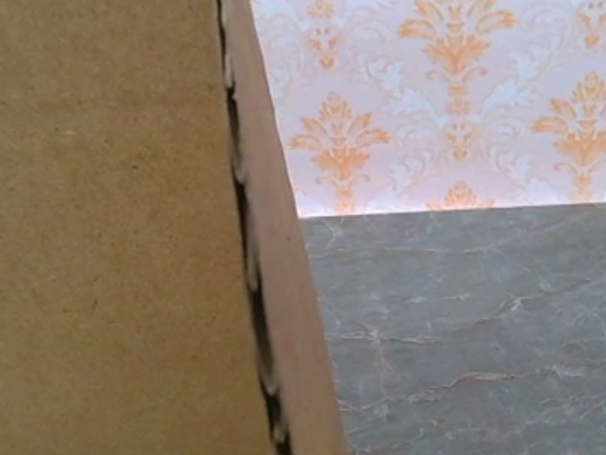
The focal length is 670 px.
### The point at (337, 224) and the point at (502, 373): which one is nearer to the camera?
I'd say the point at (502, 373).

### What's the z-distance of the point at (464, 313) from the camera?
Looks like 30.7 centimeters.

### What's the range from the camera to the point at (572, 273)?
Looks like 31.9 centimeters.

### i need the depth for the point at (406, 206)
It's roughly 41.8 centimeters from the lens.

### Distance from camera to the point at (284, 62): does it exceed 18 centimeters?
yes

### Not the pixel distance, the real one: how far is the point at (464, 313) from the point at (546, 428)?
It comes to 7.4 centimeters.

